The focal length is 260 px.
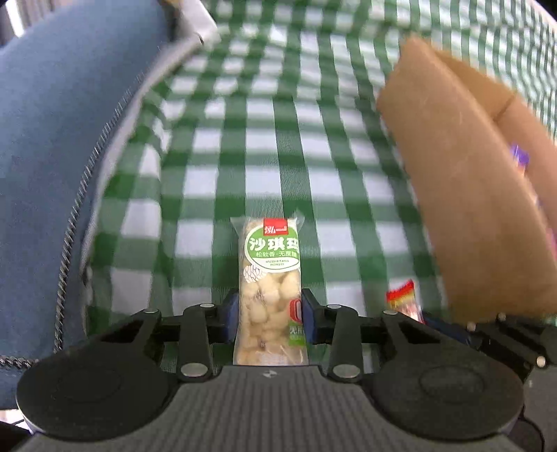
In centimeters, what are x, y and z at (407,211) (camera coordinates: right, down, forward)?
(14.6, -2.3, 25.2)

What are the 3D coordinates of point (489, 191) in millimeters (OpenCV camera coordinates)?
(183, -35, 158)

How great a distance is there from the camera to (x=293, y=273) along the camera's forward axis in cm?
15.2

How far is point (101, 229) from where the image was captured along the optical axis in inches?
6.92

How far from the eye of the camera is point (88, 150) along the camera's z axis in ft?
0.58

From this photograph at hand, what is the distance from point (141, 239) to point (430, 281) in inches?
10.22

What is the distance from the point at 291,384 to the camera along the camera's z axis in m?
0.06

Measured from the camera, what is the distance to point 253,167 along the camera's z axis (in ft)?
0.82

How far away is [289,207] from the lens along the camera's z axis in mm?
233

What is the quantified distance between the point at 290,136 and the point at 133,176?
0.17 m

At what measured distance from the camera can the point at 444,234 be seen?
0.732 feet

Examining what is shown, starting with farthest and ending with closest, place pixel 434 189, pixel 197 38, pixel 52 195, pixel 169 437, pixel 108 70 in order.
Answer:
pixel 197 38
pixel 434 189
pixel 108 70
pixel 52 195
pixel 169 437

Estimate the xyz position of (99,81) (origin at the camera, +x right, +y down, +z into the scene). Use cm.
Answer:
(-16.0, -14.1, 16.9)

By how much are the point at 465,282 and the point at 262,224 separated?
199 mm

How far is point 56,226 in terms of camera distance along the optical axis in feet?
0.44

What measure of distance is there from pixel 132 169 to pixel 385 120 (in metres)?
0.33

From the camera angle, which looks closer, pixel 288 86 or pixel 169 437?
pixel 169 437

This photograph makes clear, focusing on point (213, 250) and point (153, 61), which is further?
point (153, 61)

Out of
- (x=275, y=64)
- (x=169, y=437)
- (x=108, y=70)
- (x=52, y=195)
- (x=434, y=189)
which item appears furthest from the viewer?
(x=275, y=64)

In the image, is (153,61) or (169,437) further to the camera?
(153,61)

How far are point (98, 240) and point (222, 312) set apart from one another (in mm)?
141

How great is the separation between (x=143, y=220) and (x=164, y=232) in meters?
0.02

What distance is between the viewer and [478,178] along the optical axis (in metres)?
0.17
